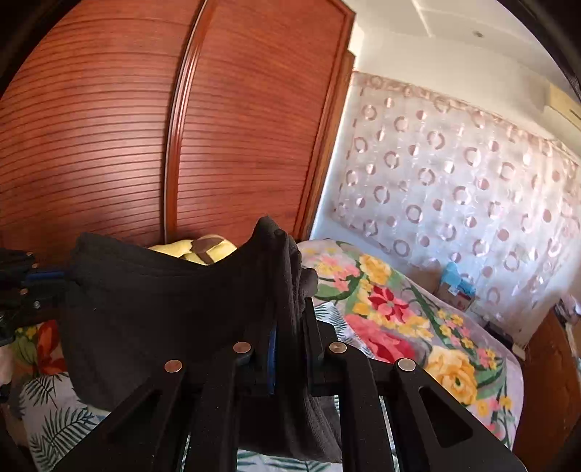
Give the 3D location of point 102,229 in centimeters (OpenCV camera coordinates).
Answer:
(-59.0, -6.4, 53.9)

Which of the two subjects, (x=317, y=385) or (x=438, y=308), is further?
(x=438, y=308)

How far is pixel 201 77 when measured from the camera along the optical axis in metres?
0.523

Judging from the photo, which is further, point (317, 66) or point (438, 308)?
point (438, 308)

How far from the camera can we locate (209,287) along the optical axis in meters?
0.163

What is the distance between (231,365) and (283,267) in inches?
2.61

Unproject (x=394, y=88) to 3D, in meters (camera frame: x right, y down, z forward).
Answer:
(0.895, -1.373, 1.426)

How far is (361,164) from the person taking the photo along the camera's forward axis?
1829mm

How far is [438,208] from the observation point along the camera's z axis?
1.453 metres

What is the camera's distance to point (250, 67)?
611 mm

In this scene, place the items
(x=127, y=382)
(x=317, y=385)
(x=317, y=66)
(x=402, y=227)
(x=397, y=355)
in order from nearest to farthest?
1. (x=317, y=385)
2. (x=127, y=382)
3. (x=397, y=355)
4. (x=317, y=66)
5. (x=402, y=227)

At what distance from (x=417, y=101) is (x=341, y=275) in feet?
5.203

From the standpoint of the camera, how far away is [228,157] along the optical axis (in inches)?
29.91

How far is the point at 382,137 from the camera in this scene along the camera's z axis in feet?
5.371

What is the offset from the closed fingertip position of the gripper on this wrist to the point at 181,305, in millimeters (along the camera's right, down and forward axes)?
(-84, 7, 30)

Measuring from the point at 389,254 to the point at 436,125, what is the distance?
1.163 meters

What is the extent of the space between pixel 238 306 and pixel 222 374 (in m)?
0.089

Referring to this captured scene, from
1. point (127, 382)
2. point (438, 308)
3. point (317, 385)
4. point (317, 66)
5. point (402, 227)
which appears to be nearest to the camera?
point (317, 385)

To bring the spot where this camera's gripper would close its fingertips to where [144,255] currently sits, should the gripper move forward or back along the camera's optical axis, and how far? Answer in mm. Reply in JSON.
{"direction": "forward", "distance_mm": 49}

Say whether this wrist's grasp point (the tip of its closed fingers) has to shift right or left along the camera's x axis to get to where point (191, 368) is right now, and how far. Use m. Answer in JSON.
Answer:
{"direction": "left", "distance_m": 0.035}

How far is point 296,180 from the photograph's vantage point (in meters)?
1.081

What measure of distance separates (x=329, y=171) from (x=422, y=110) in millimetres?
1065

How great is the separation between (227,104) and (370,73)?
66.94 inches

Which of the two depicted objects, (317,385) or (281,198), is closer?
(317,385)

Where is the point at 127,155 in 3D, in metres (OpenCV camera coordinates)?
(-0.479, -0.279, 0.509)

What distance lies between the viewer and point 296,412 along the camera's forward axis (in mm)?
79

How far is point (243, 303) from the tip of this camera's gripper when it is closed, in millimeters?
37
